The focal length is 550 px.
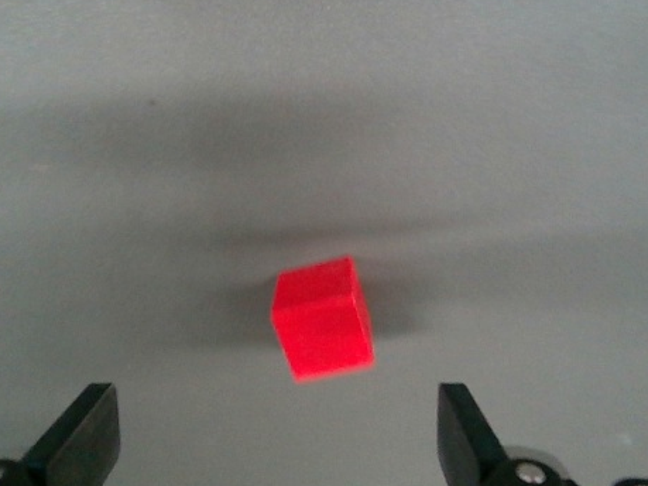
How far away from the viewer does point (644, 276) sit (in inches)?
9.88

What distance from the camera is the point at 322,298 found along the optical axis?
217mm

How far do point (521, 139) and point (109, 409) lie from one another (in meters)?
0.18

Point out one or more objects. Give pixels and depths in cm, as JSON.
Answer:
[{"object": "red cube", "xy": [324, 318], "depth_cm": 21.6}]

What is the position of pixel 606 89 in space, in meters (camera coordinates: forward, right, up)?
(0.217, 0.112, 0.061)

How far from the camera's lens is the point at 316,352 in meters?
0.22

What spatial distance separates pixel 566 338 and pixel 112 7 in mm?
248

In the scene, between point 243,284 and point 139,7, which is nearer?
point 139,7

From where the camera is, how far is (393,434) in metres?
0.29

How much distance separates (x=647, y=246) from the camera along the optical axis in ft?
0.80

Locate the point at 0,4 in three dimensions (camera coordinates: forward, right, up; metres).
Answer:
(0.204, -0.128, 0.094)

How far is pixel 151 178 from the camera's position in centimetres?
23.3

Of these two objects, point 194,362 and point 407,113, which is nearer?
point 407,113

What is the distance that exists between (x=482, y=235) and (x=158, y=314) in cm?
15.4

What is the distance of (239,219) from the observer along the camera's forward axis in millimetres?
241

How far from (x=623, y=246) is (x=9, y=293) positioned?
0.934 ft

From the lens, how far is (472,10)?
8.07 inches
